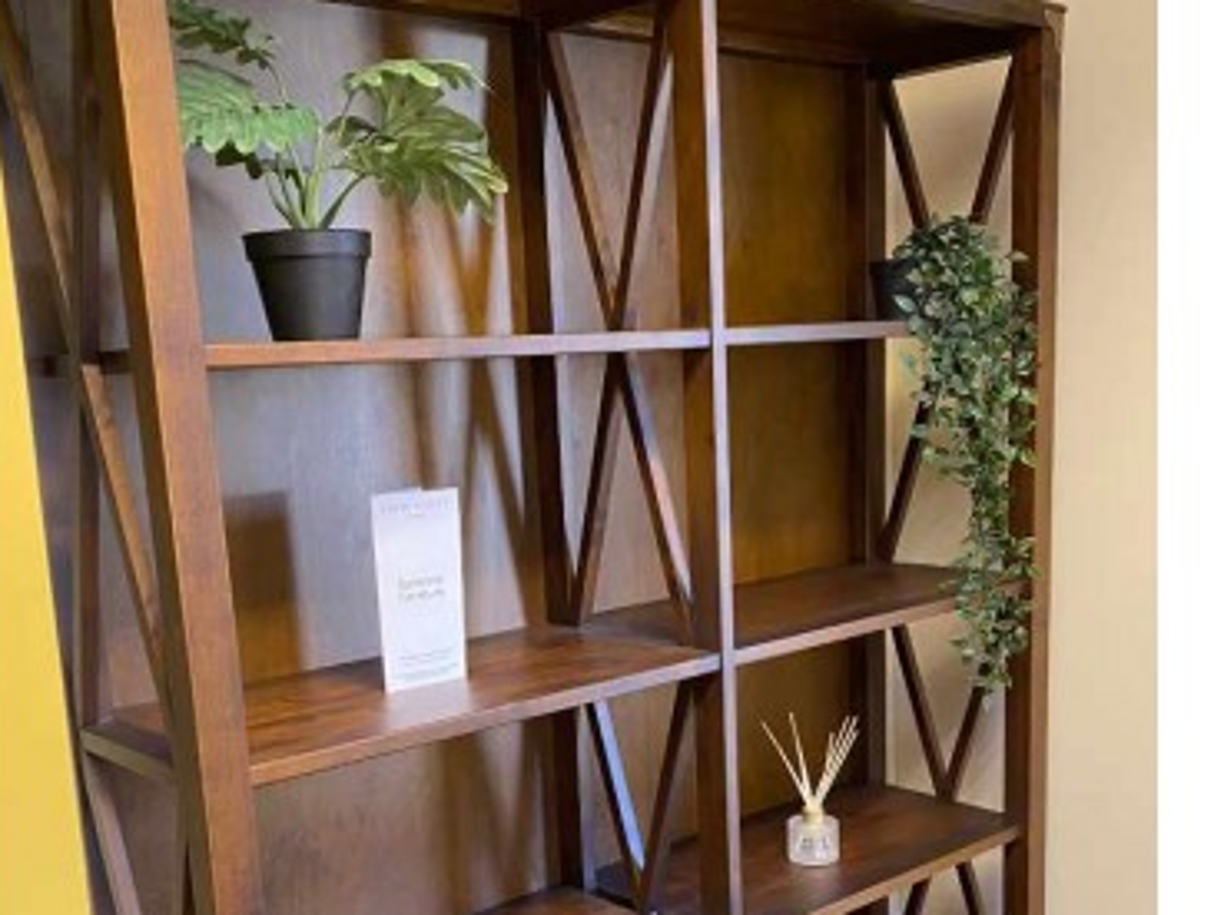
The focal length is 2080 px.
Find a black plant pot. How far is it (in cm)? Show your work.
Location: (310, 280)
Edge pixels: (263, 233), (356, 336)
Size in the image = sqrt((356 - 263)^2 + (336 - 233)^2) = 139 px
True size: about 13.9 cm
Depth = focal length * true size / size in the image = 2080 * 13.9 / 139 = 208.0 cm
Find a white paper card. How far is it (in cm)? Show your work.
Location: (419, 588)
Edge pixels: (416, 488), (426, 681)
Size in the image = sqrt((426 - 416)^2 + (681 - 488)^2) = 193 px
True size: about 20.8 cm
Depth = focal length * true size / size in the image = 2080 * 20.8 / 193 = 224.2 cm
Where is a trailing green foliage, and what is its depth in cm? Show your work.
Location: (976, 422)
Edge pixels: (956, 217), (1003, 687)
Size in the image = sqrt((1003 - 956)^2 + (687 - 217)^2) = 472 px
True size: about 60.9 cm
Depth = focal length * true size / size in the image = 2080 * 60.9 / 472 = 268.4 cm
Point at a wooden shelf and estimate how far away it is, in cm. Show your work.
Location: (416, 714)
Edge pixels: (91, 747), (708, 654)
Size in the image = sqrt((708 - 91)^2 + (747 - 654)^2) = 624 px
True size: about 66.9 cm
Depth = focal length * true size / size in the image = 2080 * 66.9 / 624 = 223.0 cm
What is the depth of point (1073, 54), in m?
2.764
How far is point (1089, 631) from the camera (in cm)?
287.9
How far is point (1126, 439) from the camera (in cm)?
278.3
